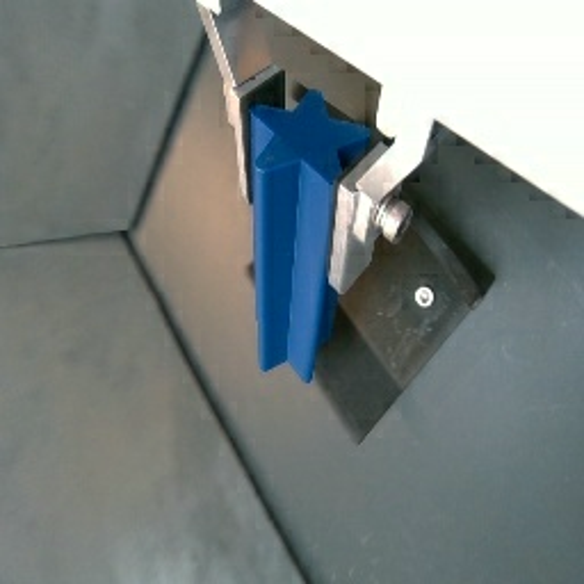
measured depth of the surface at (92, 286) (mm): 376
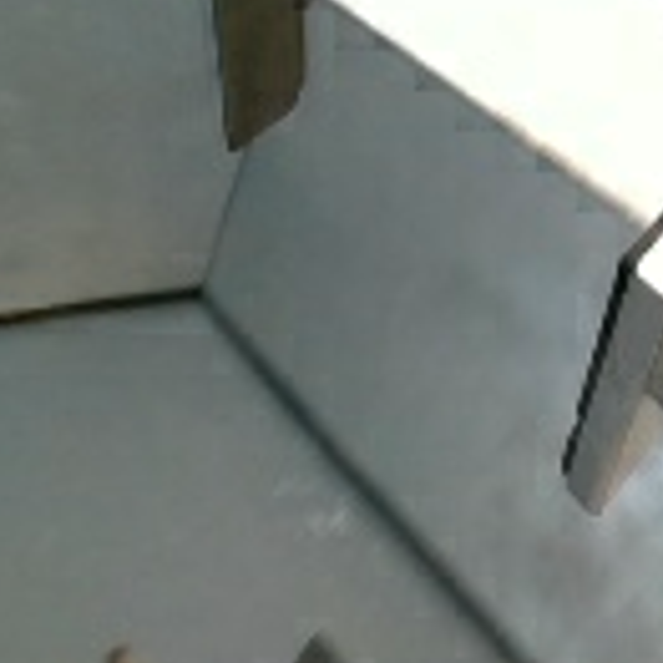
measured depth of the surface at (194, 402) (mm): 472
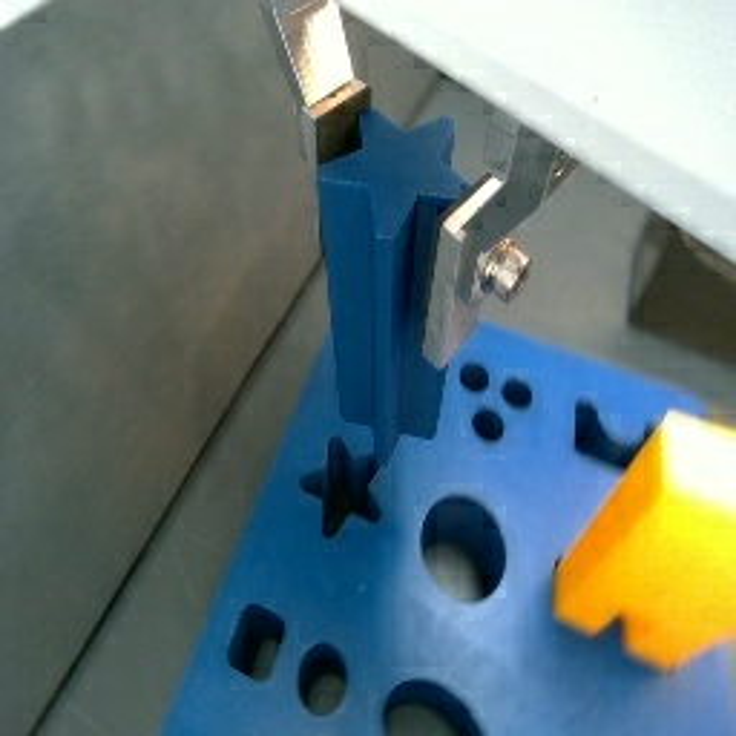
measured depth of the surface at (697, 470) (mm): 134
